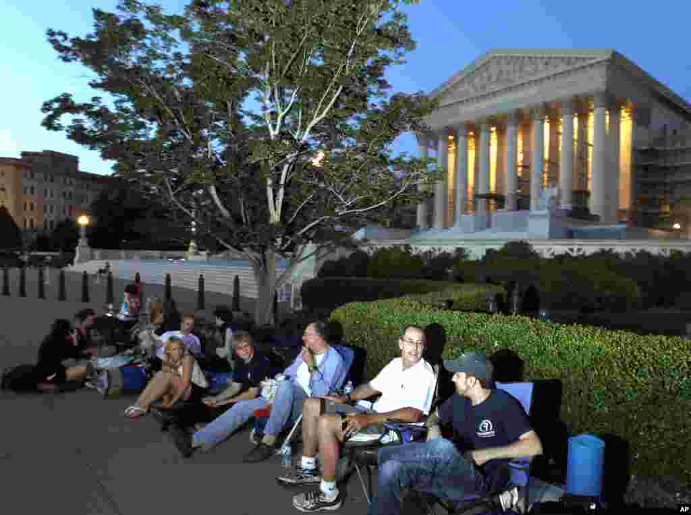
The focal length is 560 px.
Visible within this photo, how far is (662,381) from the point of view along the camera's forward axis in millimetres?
4191

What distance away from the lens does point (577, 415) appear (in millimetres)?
4816

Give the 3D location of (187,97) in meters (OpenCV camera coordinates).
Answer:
(-3.14, -3.18, 11.06)

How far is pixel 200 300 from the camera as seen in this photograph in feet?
60.1

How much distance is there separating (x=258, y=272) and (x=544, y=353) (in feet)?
24.5

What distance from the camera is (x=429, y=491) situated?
3.54 metres

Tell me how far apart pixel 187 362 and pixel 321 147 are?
6.11 metres

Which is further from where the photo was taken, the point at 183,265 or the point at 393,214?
the point at 183,265

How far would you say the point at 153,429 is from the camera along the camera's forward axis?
19.7 feet

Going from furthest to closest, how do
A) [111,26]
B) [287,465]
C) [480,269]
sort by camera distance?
[480,269] → [111,26] → [287,465]

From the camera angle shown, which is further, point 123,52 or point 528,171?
point 528,171

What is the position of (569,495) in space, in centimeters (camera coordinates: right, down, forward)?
(138, 146, 343)

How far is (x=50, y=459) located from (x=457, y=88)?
53.5m

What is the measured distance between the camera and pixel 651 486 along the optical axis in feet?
14.3

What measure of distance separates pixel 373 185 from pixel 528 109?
41980 mm

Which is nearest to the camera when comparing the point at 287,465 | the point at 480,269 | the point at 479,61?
the point at 287,465

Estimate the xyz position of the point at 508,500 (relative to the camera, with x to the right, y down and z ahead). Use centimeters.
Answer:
(103, 154, 354)

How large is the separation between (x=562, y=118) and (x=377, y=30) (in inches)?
1597

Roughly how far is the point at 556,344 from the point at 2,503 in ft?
15.6

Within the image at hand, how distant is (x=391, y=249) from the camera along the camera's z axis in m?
23.6

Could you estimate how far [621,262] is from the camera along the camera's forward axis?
61.0 feet

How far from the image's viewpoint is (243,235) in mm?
11375
